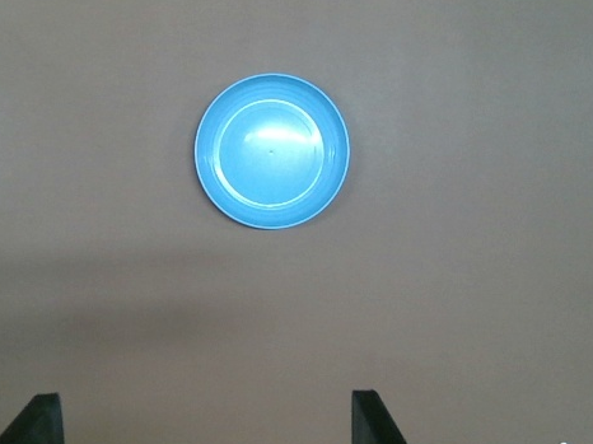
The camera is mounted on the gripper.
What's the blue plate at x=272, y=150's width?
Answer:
That'd be about 7.8 in.
